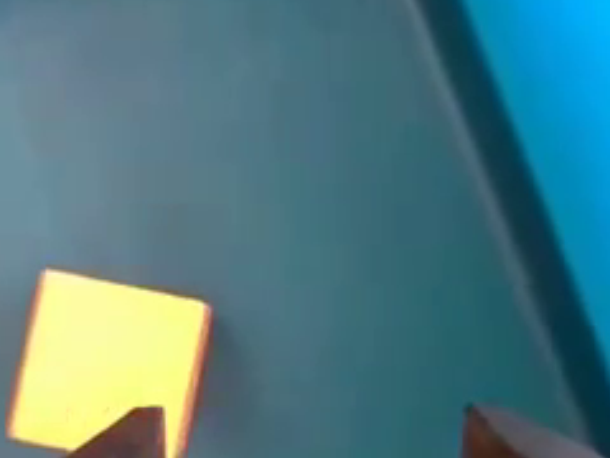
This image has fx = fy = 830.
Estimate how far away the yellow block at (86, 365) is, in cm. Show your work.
Actual span: about 3.1 cm
Edge pixels: (23, 352), (197, 388)
Apparent span = sqrt((197 - 23)^2 + (388 - 352)^2) = 178 px
Depth = focal length * actual span / apparent span = 830 * 3.1 / 178 = 14.5 cm
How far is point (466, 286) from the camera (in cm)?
18.0
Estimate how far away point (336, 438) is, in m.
0.178
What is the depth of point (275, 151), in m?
0.181
